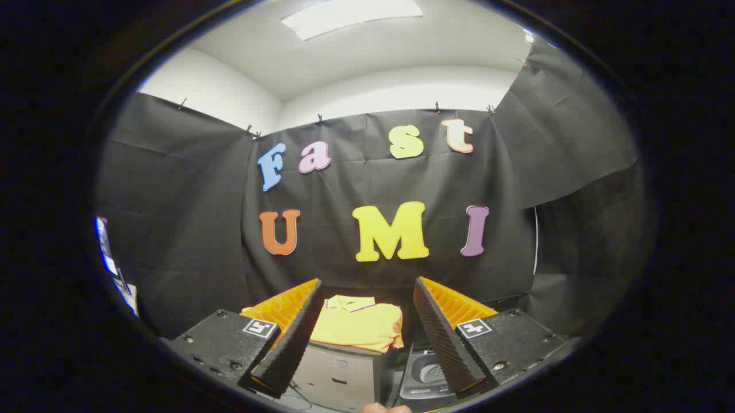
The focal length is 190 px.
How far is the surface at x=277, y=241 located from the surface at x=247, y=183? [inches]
20.0
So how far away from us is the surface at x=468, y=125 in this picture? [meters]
0.894
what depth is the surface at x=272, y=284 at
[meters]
0.934
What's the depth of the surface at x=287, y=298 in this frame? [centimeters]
10.3
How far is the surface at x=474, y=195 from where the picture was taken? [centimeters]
85.6
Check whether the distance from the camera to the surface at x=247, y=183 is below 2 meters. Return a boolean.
True
